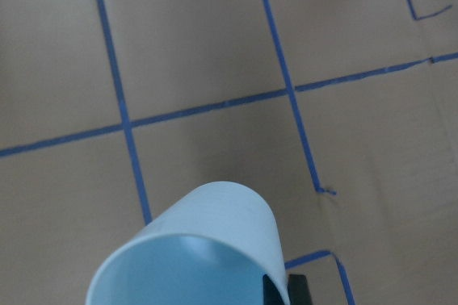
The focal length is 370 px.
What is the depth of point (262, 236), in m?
0.150
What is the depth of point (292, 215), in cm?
50.0
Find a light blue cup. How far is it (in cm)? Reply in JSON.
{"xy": [189, 273], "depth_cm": 18.6}
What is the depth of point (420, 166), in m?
0.551
